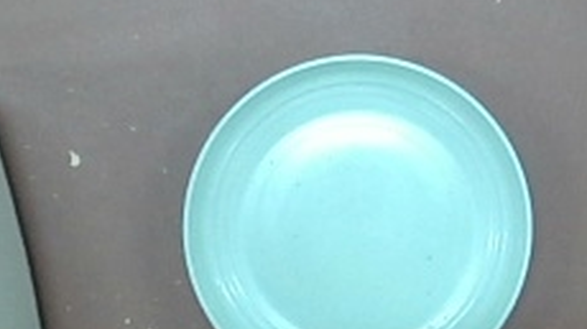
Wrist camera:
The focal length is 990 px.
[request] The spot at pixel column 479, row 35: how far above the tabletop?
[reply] About 0.0 in.
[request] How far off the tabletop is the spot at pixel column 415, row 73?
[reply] About 0.8 in.
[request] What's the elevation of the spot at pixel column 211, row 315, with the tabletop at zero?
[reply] About 0.9 in.
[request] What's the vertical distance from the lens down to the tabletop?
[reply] About 23.1 in.
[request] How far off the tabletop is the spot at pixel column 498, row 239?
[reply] About 0.6 in.
